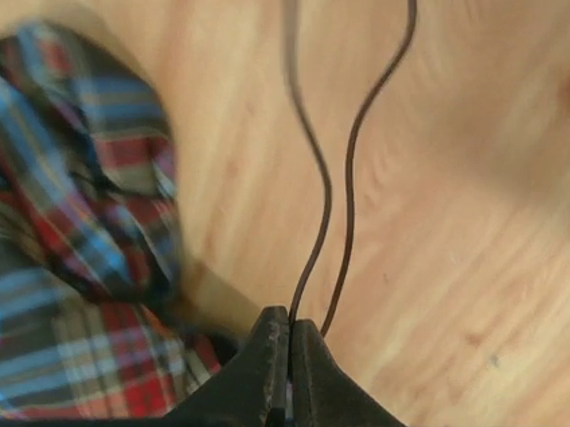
<question>Teleop check — nudging the hand 5 cm forward, would it still be short of the plaid cloth at (0, 243)?
A: Yes B: No</question>
<answer>A</answer>
<question>Is the plaid cloth at (0, 243) on the gripper's right or left side?
A: right B: left</question>
<answer>B</answer>
